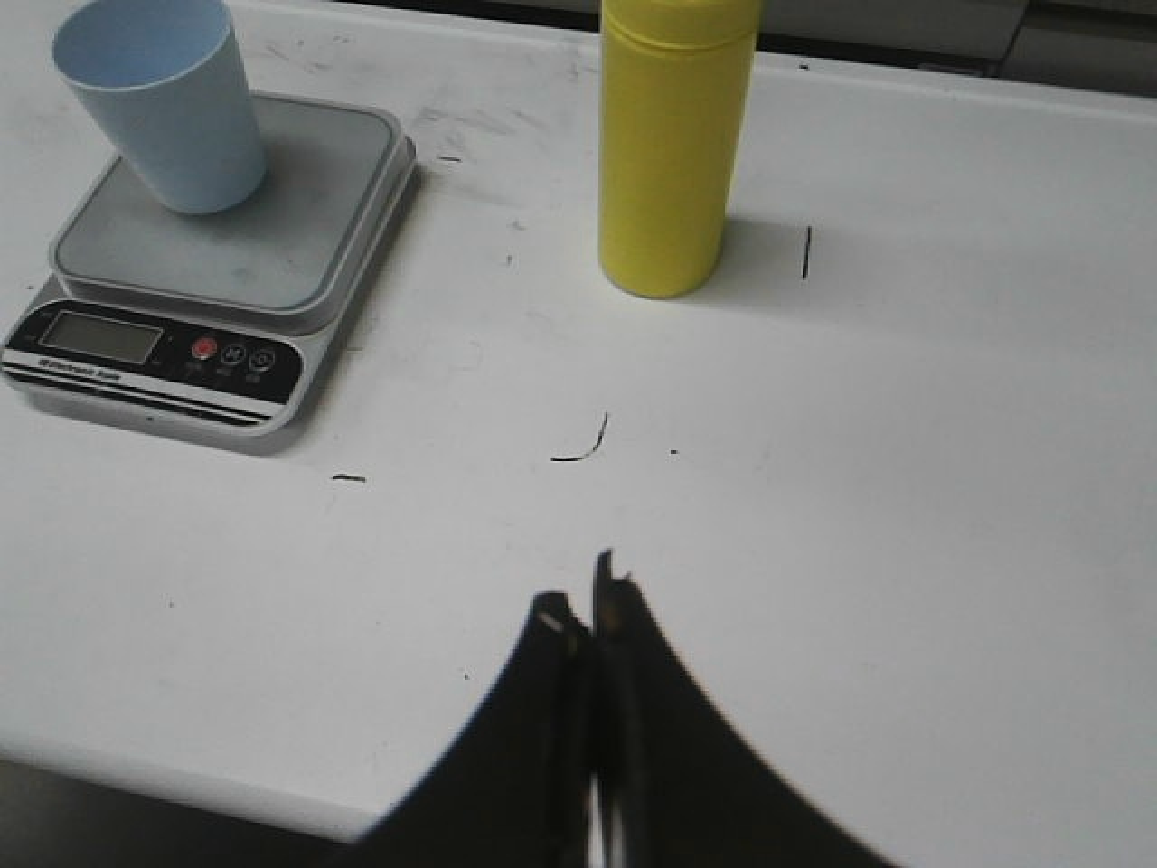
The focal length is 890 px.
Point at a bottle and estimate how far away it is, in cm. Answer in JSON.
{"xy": [673, 147], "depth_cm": 37.3}
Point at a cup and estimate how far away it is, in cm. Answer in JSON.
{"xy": [161, 102], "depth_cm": 37.1}
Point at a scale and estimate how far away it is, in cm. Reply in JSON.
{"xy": [208, 273], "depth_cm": 42.2}
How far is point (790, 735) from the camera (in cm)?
33.9
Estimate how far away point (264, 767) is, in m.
0.336
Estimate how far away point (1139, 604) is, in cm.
36.6
